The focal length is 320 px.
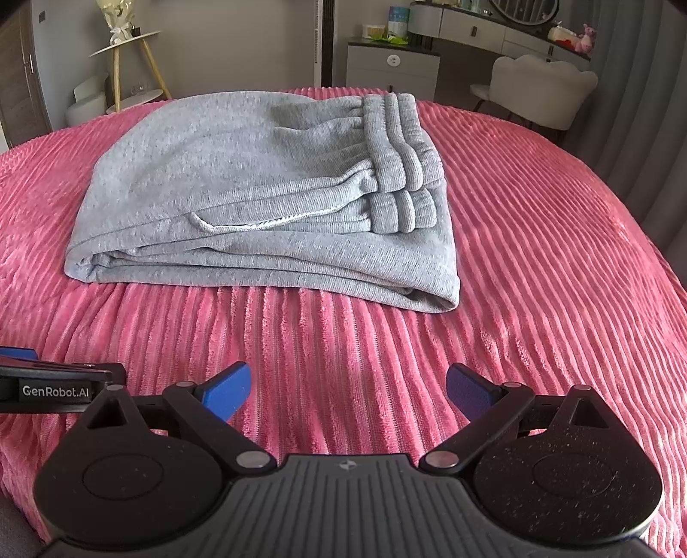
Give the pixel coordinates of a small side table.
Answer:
(125, 43)

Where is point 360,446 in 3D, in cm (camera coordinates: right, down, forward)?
(0.5, 7.6, 14.5)

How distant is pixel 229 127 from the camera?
0.858ft

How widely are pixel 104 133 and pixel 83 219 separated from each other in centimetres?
38.3

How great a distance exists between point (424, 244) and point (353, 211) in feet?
0.178

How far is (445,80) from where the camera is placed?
1137mm

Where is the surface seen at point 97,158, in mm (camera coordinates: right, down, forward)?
(-391, -207, 352)

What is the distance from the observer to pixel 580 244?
0.264 meters

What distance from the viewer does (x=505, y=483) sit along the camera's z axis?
0.047m

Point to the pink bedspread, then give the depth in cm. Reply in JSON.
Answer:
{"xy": [537, 266], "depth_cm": 24.1}

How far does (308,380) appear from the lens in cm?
17.0

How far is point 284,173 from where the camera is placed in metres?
0.222

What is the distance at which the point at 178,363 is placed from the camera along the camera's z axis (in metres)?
0.174

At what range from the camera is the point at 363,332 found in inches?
7.48

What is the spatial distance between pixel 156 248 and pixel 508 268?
0.271m

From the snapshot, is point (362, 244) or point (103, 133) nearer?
point (362, 244)

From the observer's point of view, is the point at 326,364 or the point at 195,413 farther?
the point at 326,364

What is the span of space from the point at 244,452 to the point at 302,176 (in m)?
0.201

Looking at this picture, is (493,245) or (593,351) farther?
(493,245)
